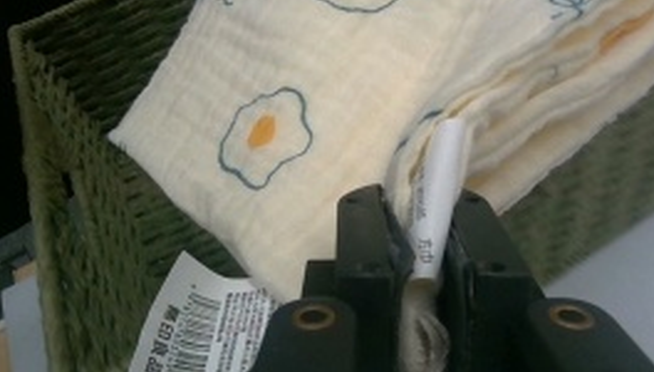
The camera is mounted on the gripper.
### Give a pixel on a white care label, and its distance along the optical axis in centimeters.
(434, 199), 9.0 cm

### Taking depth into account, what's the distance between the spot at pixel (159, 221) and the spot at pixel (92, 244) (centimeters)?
approx. 10.0 cm

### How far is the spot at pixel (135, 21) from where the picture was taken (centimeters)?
approx. 34.9 cm

